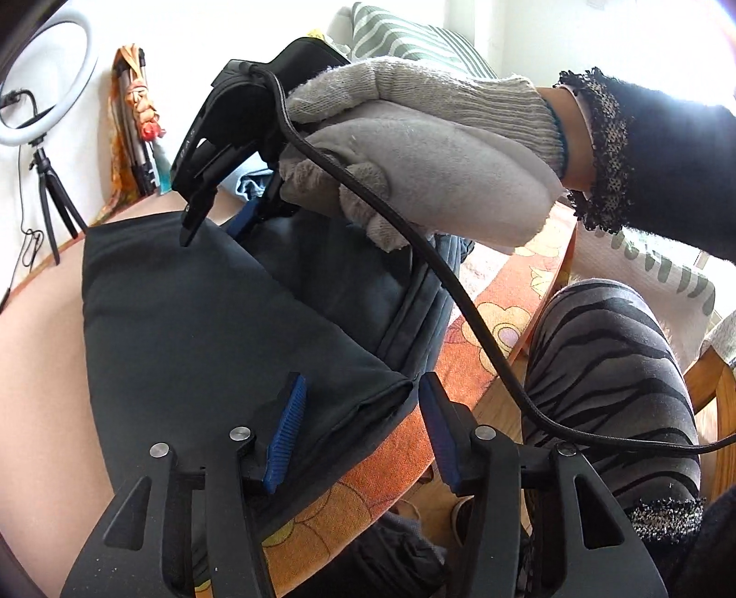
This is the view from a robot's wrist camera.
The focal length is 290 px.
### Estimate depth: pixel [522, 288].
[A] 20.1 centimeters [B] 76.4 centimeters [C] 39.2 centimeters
[A] 20.1 centimeters

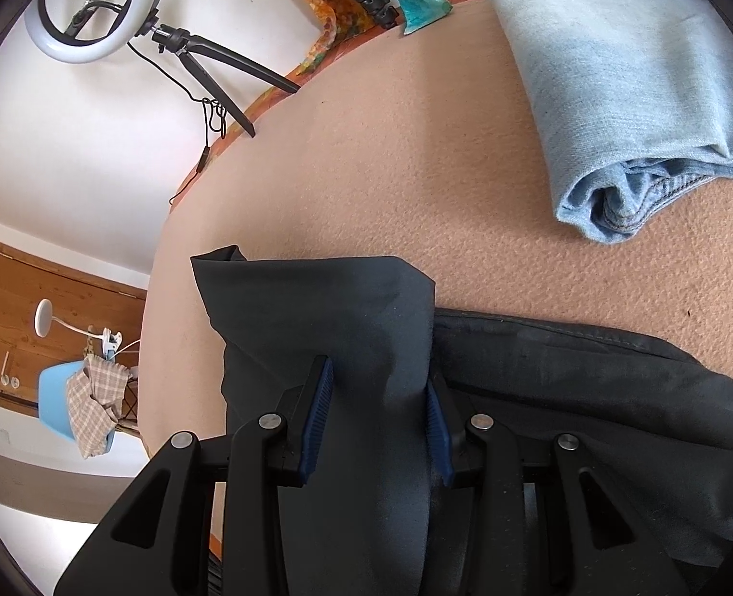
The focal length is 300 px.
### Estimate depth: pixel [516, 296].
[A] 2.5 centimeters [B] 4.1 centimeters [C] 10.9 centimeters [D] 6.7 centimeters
[C] 10.9 centimeters

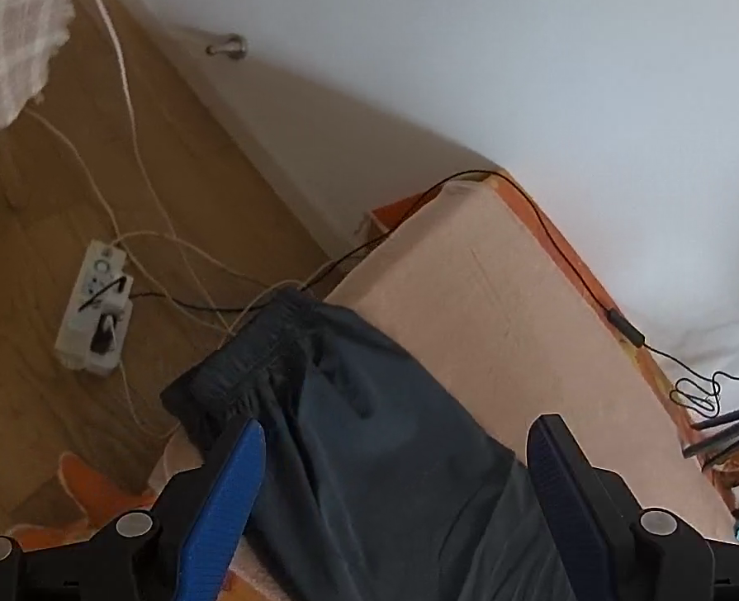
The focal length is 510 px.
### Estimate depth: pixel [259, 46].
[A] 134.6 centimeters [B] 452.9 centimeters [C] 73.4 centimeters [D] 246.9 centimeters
[C] 73.4 centimeters

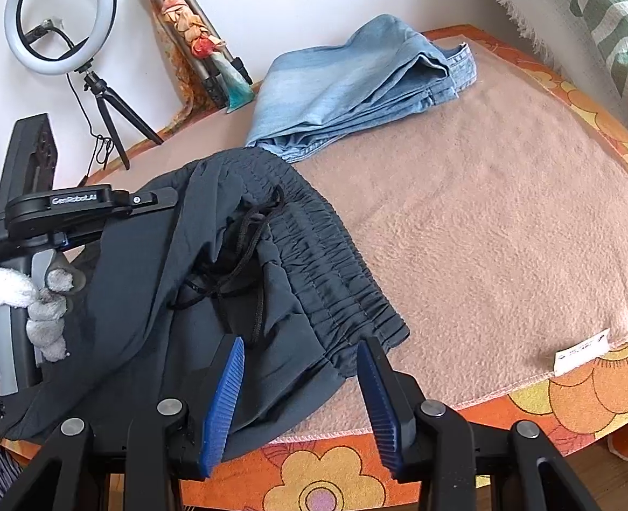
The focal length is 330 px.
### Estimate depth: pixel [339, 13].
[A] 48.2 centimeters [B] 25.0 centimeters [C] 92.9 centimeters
[A] 48.2 centimeters

